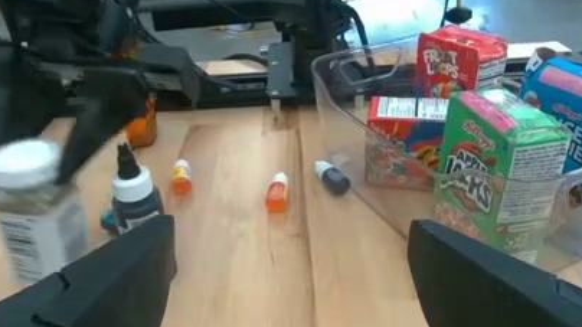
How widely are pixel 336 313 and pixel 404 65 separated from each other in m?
0.290

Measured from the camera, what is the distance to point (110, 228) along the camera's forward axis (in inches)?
15.97

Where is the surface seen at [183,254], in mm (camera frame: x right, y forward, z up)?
(-90, 385, -75)

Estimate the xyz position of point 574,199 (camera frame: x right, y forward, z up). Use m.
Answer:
(0.181, 0.312, -0.023)

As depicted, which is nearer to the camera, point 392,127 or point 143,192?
point 143,192

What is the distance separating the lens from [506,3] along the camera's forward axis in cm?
394.6

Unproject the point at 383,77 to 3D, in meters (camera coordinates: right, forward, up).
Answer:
(0.098, 0.504, 0.092)

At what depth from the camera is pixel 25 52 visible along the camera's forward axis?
0.310 meters

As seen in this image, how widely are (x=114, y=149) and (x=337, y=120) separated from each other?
0.276 metres

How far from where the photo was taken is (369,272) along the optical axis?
0.364 m

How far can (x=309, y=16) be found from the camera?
1.799 ft

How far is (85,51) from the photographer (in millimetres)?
308

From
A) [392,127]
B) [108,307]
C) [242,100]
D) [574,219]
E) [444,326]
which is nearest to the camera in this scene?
[108,307]

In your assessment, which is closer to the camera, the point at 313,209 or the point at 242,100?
the point at 313,209

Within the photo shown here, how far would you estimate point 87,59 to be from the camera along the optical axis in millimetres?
301

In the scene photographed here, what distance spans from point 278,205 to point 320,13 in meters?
0.250

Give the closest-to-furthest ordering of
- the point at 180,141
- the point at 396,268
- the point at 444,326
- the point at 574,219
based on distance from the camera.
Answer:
the point at 444,326 < the point at 574,219 < the point at 396,268 < the point at 180,141

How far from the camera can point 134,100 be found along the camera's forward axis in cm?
31.6

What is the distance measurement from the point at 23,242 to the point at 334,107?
0.271 m

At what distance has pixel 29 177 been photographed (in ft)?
0.917

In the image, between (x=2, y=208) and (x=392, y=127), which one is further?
(x=392, y=127)

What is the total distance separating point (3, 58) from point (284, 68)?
40.7cm

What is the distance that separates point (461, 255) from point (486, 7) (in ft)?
14.025
